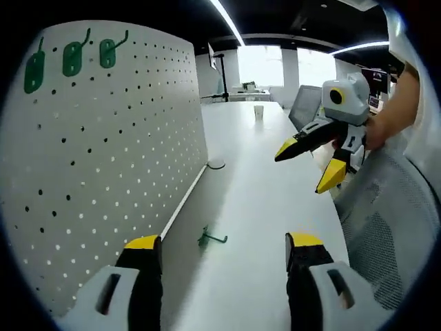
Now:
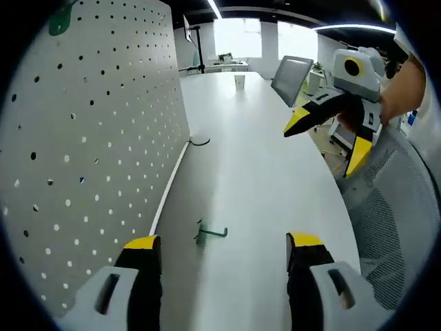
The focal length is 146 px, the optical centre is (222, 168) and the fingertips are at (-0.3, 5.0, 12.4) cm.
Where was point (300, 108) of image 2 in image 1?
[291, 137]
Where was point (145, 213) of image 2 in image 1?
[155, 225]
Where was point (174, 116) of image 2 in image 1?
[195, 142]
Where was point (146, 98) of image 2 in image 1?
[172, 124]
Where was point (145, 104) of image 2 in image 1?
[171, 130]
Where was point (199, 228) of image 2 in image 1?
[203, 233]
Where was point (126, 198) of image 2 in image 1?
[140, 210]
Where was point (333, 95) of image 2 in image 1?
[322, 124]
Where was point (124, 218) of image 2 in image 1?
[136, 224]
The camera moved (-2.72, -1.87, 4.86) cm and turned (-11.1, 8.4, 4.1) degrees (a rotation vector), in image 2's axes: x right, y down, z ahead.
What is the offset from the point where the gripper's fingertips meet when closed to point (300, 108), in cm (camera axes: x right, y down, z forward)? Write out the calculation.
Match in image 1: (291, 137)
Lens distortion: too large to triangulate
Estimated depth ~ 16.2 cm
Right of the camera ~ 10.4 cm
Down from the camera ~ -8.0 cm
From the fingertips = (right, down, depth) - fingertips = (10.4, -8.0, 16.2) - (-0.3, 5.0, 12.4) = (10.7, -13.0, 3.8) cm
Between the fingers? no
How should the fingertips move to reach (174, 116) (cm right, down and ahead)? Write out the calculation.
Match in image 1: (195, 142)
Lens distortion: small
With the camera's turn undone = (195, 142) rotated by (11.1, -8.4, -4.1) degrees = (167, 113)
Disparity in x = 167 - 174 = -7 px, too small to triangulate
Estimated depth ~ 28.7 cm
Right of the camera ~ -10.2 cm
Down from the camera ~ -11.1 cm
From the fingertips = (right, down, depth) - fingertips = (-10.2, -11.1, 28.7) - (-0.3, 5.0, 12.4) = (-9.9, -16.1, 16.3) cm
Between the fingers? no
